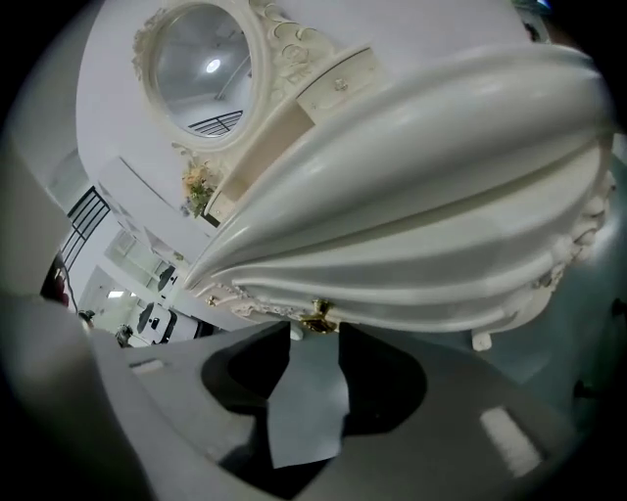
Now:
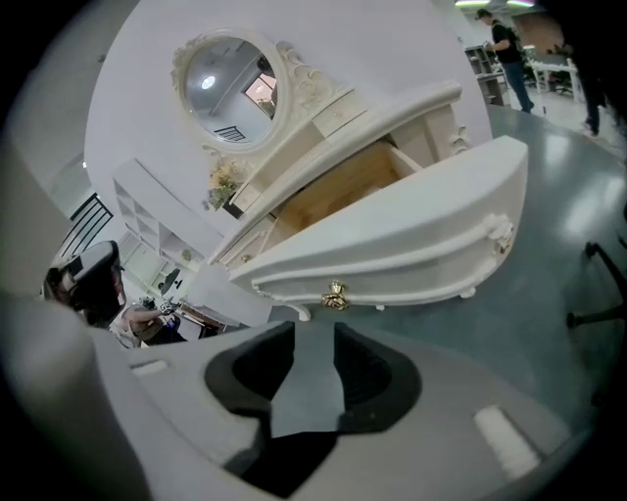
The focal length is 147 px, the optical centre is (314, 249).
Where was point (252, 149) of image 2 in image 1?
[224, 145]
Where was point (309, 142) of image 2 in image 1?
[295, 130]
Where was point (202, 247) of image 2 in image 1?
[187, 252]
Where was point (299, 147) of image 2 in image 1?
[280, 142]
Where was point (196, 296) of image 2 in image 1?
[183, 305]
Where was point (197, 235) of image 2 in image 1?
[183, 239]
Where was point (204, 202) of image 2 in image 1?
[183, 206]
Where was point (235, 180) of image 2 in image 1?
[211, 184]
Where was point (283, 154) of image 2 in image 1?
[259, 153]
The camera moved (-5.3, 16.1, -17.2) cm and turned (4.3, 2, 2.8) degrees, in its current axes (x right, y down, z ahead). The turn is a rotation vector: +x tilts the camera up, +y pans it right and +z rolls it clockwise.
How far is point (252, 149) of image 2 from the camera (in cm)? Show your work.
Same point in image 1: (224, 145)
Lens distortion: too large to triangulate
Estimated depth ≈ 60.0 cm
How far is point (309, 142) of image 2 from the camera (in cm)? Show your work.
Same point in image 1: (295, 130)
Lens distortion: too large to triangulate
Estimated depth ≈ 50.3 cm
